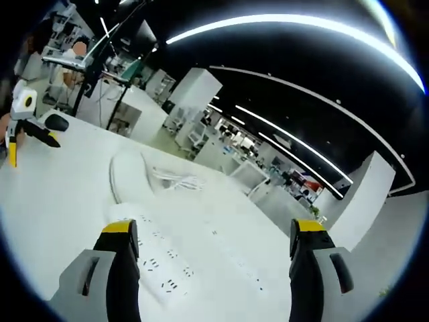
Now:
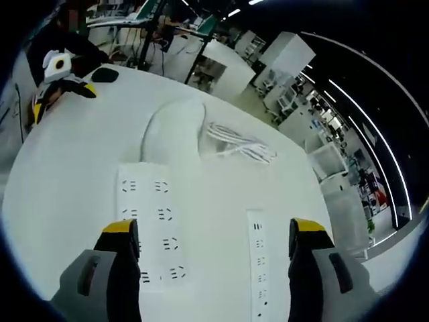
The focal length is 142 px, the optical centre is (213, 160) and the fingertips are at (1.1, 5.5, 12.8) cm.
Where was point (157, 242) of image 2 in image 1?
[162, 254]
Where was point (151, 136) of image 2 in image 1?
[117, 184]
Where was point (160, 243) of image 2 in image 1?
[165, 254]
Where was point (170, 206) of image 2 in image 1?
[158, 229]
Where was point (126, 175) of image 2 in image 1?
[116, 214]
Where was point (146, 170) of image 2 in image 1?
[128, 208]
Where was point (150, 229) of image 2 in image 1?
[152, 246]
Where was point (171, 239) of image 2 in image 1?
[170, 251]
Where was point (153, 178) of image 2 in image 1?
[136, 212]
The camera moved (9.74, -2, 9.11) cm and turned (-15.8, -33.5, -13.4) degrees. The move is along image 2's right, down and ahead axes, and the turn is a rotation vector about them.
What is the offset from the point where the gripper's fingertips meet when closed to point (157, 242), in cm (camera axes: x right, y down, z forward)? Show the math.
Match in image 1: (162, 254)
Lens distortion: too large to triangulate
Depth by eye ≈ 16.1 cm
Right of the camera ≈ -7.8 cm
Down from the camera ≈ 11.3 cm
From the fingertips = (right, down, depth) - fingertips = (-7.8, 11.3, 16.1) - (1.1, 5.5, 12.8) = (-8.9, 5.8, 3.3) cm
Between the fingers? no
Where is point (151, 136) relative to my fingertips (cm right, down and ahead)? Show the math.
Match in image 1: (117, 184)
Lens distortion: too large to triangulate
Depth by eye ≈ 29.5 cm
Right of the camera ≈ -13.9 cm
Down from the camera ≈ -5.4 cm
From the fingertips = (right, down, depth) - fingertips = (-13.9, -5.4, 29.5) - (1.1, 5.5, 12.8) = (-15.0, -10.9, 16.7) cm
Between the fingers? no
